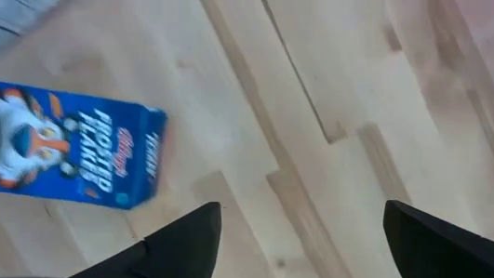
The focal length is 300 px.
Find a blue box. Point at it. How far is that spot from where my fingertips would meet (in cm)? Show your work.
Where the fingertips would meet: pixel (310, 218), depth ≈ 10.9 cm
Blue box: pixel (76, 145), depth ≈ 20.1 cm
Ahead = object depth − fingertip depth = 20.1 − 10.9 = 9.2 cm
Right of the fingertips ≈ -14.8 cm
Down from the fingertips ≈ -3.3 cm
Total distance = √(ahead² + right² + down²) = √(9.2² + (-14.8)² + (-3.3)²) = 17.7 cm
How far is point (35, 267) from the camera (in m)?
0.246
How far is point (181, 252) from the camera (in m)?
0.073
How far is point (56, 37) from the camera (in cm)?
23.2
